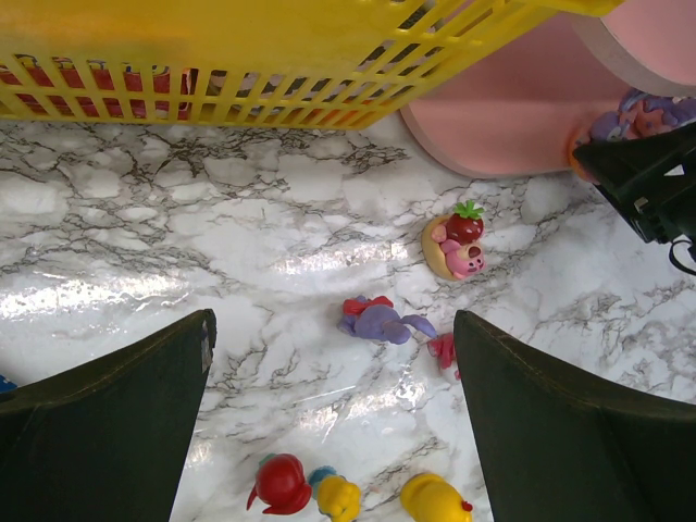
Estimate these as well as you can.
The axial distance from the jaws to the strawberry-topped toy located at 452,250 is 17 centimetres.
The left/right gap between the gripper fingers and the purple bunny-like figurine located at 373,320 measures 2 centimetres to the right.
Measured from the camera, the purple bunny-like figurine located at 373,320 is 32 centimetres away.
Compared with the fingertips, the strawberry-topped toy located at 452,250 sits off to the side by 10 centimetres to the right.
